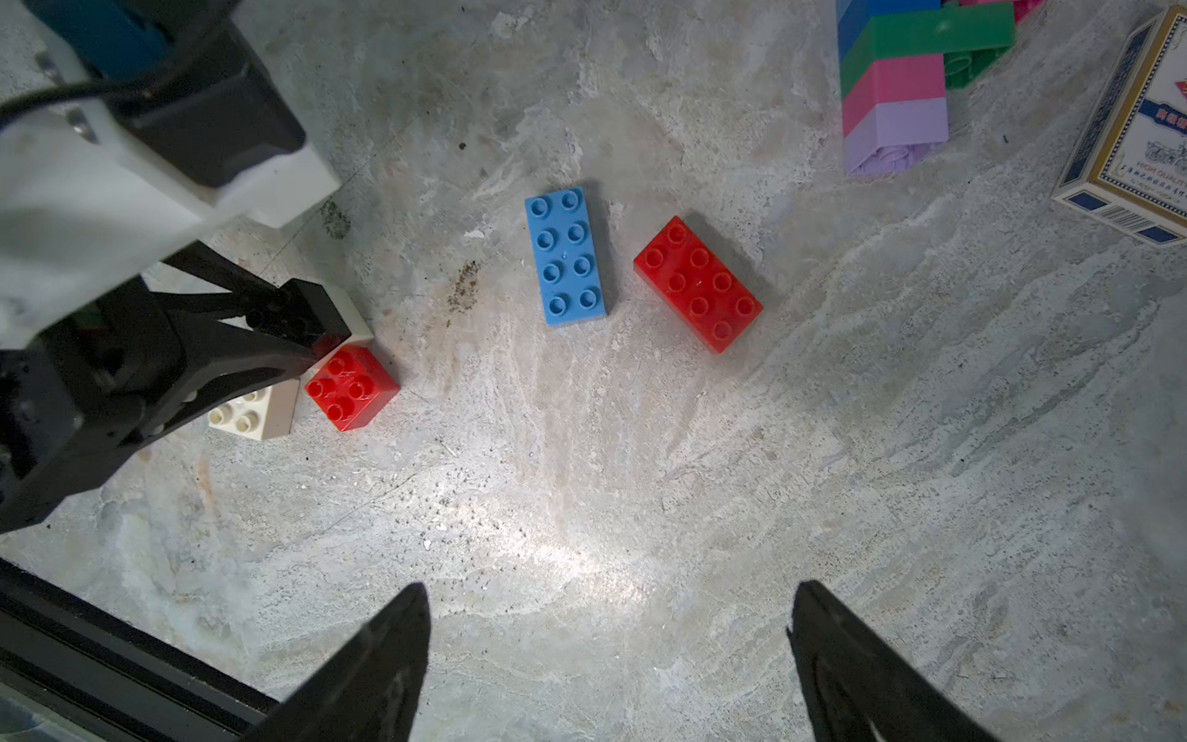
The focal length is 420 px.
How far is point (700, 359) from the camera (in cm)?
22.8
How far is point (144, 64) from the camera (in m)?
0.105
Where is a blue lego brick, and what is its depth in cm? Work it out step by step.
Position in the image: (558, 214)
Edge pixels: (535, 262), (594, 251)
Apparent size = sqrt((594 - 535)^2 + (262 - 251)^2) = 60 px
Actual size: about 3.1 cm
Depth = focal length * actual size / apparent size = 420 * 3.1 / 60 = 21.7 cm
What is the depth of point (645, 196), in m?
0.231
